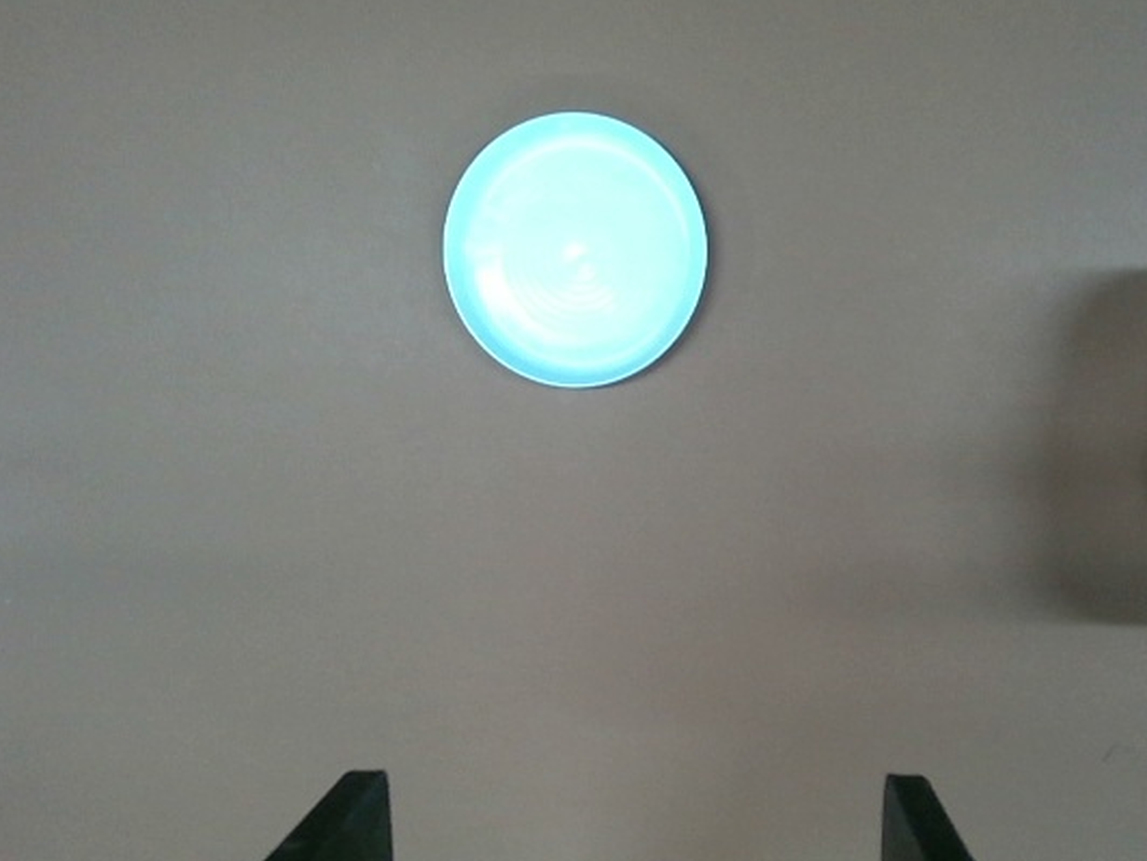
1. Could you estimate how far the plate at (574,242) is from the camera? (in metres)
0.590 metres
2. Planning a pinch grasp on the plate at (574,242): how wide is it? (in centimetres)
18.4 centimetres
